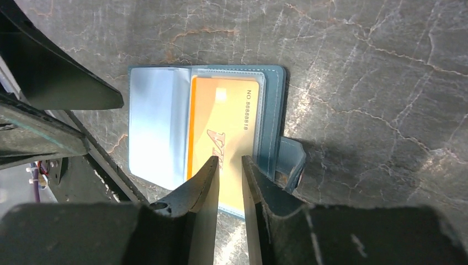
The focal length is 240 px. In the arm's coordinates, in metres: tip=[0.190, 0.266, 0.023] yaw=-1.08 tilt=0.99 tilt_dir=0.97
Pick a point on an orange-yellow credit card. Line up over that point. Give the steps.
Orange-yellow credit card: pixel (221, 118)
Going straight down, the gripper lands at: (237, 159)
Gap right in the picture ~ -0.012 m
Gap up in the picture ~ 0.026 m
Picture right, in the arm's axes = (cos(yaw), sin(yaw)) = (cos(-1.08), sin(-1.08)) = (0.471, -0.882)
Picture up, in the arm's axes = (-sin(yaw), cos(yaw)) = (0.882, 0.471)
Move = gap right * picture right + gap up * picture up = -0.012 * (0.471, -0.882) + 0.026 * (0.882, 0.471) = (0.017, 0.023) m
New position = tip + move = (0.190, 0.266) + (0.017, 0.023) = (0.207, 0.289) m
Length of the move = sqrt(0.017**2 + 0.023**2) = 0.029 m
Lined up to begin with (within 0.02 m)? 0.029 >= 0.02, so no
